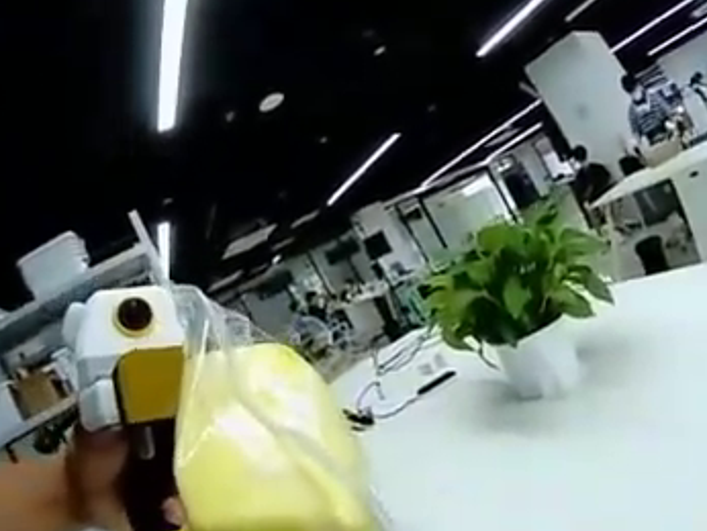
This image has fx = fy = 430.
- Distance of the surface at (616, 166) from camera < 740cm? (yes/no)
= Yes
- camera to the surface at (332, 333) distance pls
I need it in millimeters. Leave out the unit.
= 5321
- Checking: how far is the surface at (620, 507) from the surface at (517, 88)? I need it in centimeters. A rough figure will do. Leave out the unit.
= 608
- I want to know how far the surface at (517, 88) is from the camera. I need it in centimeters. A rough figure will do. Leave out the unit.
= 537
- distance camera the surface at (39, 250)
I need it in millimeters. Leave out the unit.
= 1946
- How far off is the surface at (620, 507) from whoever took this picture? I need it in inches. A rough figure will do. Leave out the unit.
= 14
